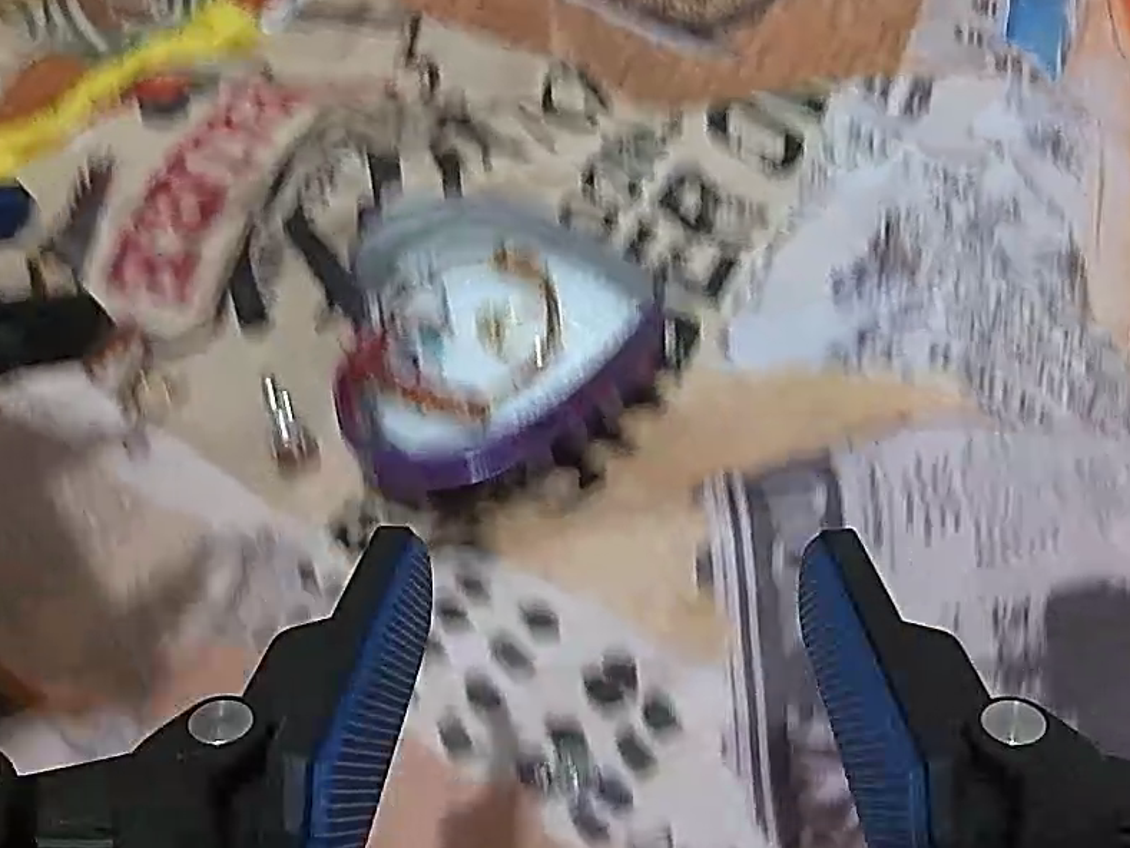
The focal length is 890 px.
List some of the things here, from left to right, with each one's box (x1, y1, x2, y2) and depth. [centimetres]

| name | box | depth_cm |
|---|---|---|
| small silver metal object | [188, 696, 253, 746] | 7.6 |
| small silver metal object | [262, 375, 319, 473] | 26.9 |
| purple heart-shaped box | [335, 196, 666, 503] | 25.3 |
| small silver metal object | [981, 698, 1048, 748] | 7.3 |

